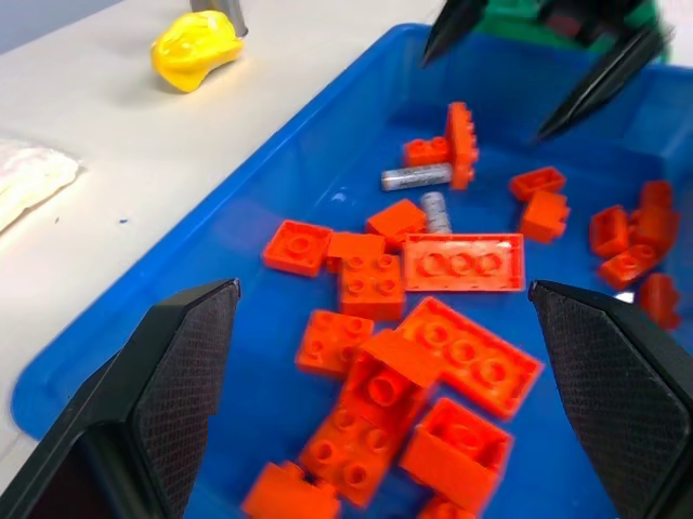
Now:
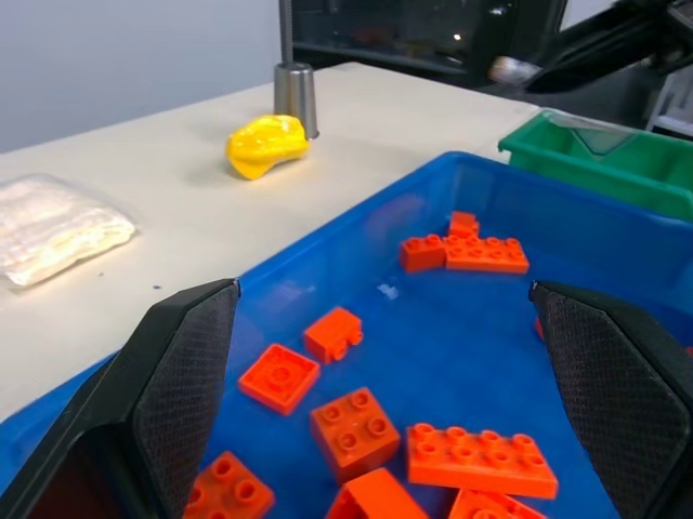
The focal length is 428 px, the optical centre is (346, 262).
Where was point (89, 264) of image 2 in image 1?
[39, 211]
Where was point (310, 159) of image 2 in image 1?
[246, 59]
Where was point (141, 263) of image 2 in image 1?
[96, 200]
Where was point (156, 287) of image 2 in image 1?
[122, 221]
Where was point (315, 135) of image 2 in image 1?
[244, 33]
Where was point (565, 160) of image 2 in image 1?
[519, 14]
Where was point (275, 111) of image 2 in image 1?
[193, 8]
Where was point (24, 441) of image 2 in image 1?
[50, 385]
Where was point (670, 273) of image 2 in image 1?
[627, 117]
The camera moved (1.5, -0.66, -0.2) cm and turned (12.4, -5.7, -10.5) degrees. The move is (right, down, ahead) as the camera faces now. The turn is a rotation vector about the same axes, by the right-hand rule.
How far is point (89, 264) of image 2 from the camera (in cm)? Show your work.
In image 1: (39, 211)
Lens distortion: small
Without the rotation = (39, 211) rotated by (-12.4, 5.7, 10.5) degrees = (108, 256)
Shift in x = 108 − 89 = 19 px
Pixels from centre = 108 − 346 = -238 px
Depth = (focal length × move right − pixels from centre × move ahead) ÷ shift = (428 × 1.5 − (-238) × (-0.2)) ÷ 19 = (642 − 47.6) ÷ 19 = 594.4 ÷ 19 = 31.3 cm
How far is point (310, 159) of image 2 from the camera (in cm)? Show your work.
In image 1: (246, 59)
Lens distortion: small
Without the rotation = (246, 59) rotated by (-12.4, 5.7, 10.5) degrees = (323, 155)
Shift in x = 323 − 310 = 13 px
Pixels from centre = 323 − 346 = -23 px
Depth = (focal length × move right − pixels from centre × move ahead) ÷ shift = (428 × 1.5 − (-23) × (-0.2)) ÷ 13 = (642 − 4.6) ÷ 13 = 637.4 ÷ 13 = 49.0 cm
